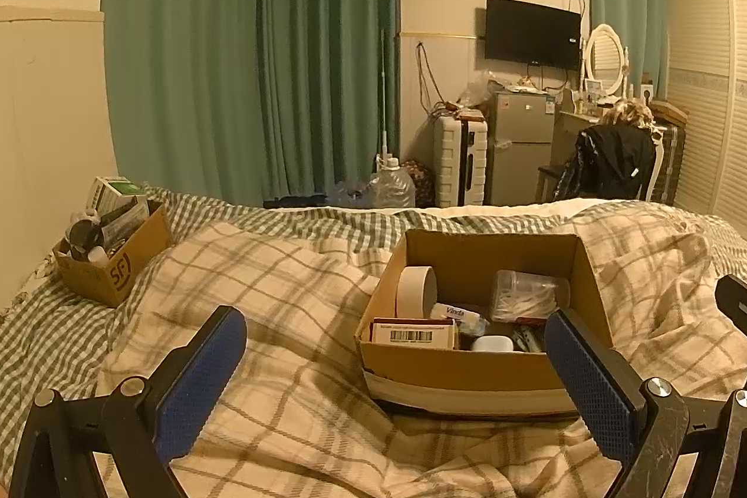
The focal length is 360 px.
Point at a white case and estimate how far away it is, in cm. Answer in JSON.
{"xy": [459, 139], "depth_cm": 198.7}
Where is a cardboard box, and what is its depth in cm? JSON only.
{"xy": [475, 384], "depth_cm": 26.6}
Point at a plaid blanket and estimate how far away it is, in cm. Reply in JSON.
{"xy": [298, 472], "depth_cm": 19.6}
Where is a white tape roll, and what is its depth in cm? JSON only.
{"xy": [416, 296], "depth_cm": 38.3}
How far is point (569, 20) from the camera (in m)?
2.084
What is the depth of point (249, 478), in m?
0.177
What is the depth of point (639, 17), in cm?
206.0
